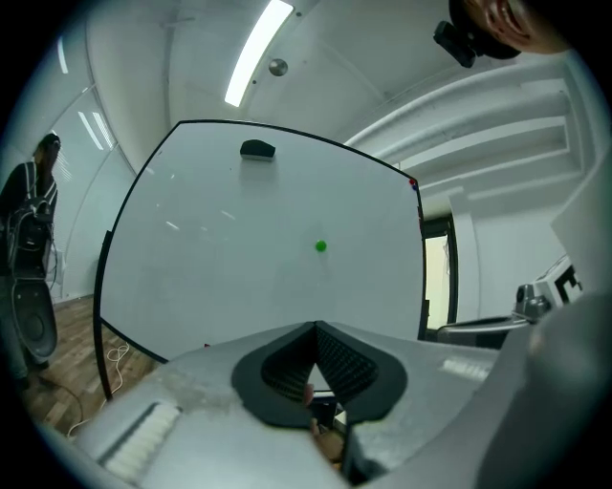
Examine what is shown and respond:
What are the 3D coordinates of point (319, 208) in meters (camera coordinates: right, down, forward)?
(0.034, -0.116, 0.434)

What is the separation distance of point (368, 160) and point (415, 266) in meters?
0.474

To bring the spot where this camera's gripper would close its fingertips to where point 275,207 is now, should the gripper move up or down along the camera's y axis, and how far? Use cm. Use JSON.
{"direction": "up", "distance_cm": 16.6}

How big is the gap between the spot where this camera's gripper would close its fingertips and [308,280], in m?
0.274

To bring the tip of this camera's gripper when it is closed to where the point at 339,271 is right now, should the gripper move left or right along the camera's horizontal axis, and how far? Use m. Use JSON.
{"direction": "right", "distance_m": 0.081}

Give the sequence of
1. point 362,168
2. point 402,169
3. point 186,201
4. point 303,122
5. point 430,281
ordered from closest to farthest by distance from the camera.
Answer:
point 186,201 < point 362,168 < point 402,169 < point 430,281 < point 303,122

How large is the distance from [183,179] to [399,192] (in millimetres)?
820

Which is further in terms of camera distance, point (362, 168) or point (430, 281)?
point (430, 281)

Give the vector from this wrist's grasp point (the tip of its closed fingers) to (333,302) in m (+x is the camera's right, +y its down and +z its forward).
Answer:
(0.060, 0.103, 0.273)

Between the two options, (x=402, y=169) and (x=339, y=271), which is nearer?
(x=339, y=271)

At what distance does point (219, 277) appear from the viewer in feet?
1.089

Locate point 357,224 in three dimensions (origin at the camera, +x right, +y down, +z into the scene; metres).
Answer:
(0.157, -0.070, 0.452)

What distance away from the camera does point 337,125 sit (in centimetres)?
150.0

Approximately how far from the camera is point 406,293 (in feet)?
1.456

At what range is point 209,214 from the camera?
35.8cm

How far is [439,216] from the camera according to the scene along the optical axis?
0.844m

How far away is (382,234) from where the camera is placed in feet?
1.539

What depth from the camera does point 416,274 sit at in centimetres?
47.1

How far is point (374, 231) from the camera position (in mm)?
463

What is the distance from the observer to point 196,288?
1.021 feet

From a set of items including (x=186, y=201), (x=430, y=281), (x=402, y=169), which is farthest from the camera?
(x=430, y=281)

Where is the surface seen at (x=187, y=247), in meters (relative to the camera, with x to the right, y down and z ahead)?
(-0.329, 0.004, 0.326)

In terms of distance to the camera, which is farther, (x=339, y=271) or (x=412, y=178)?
(x=412, y=178)

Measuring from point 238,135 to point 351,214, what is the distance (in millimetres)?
514

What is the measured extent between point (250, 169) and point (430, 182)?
1070 mm

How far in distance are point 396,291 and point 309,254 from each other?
12.85 inches

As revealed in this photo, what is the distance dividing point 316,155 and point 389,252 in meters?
0.440
